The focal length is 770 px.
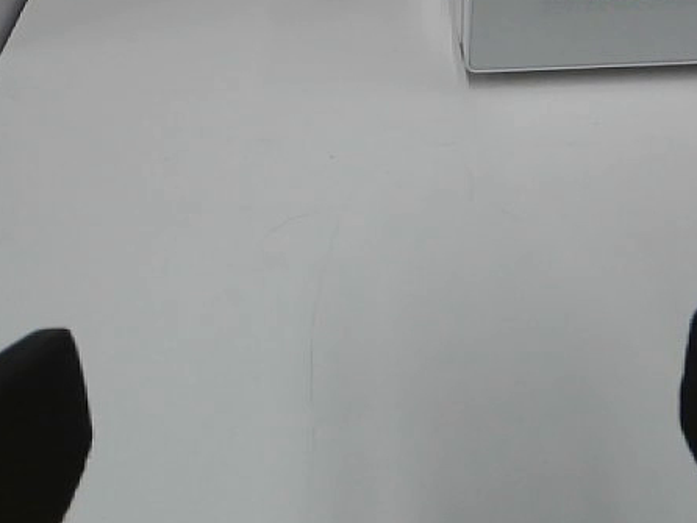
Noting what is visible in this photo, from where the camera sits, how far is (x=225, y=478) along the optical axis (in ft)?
1.254

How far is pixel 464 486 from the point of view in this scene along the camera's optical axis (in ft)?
1.213

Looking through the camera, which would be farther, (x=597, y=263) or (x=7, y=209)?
(x=7, y=209)

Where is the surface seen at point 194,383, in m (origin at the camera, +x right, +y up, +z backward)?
(-0.080, -0.063, -0.414)

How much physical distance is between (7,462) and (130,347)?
337 millimetres

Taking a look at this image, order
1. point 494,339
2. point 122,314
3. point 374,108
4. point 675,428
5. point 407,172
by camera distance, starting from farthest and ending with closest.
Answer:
point 374,108, point 407,172, point 122,314, point 494,339, point 675,428

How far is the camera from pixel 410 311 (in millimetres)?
429

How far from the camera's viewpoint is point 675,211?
45.5cm

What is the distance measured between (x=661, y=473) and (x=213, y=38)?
0.435 m

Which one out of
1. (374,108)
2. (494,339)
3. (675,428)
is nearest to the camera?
(675,428)

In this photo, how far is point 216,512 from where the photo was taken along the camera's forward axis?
37.3 centimetres

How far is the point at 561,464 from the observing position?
37.1 cm

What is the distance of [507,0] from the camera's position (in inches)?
18.46

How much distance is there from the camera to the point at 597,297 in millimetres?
424

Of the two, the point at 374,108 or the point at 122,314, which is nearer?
the point at 122,314

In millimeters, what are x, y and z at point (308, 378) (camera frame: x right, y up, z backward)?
(-21, -61, -410)

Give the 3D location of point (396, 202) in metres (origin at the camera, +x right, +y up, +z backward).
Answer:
(0.030, 0.037, -0.478)

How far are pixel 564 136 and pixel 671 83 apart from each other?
94mm

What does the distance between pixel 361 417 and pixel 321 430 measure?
21 mm

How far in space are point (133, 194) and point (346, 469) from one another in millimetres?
230

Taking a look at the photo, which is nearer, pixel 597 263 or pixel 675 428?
pixel 675 428

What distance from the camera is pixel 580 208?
462 mm

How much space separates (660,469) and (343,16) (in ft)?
1.317
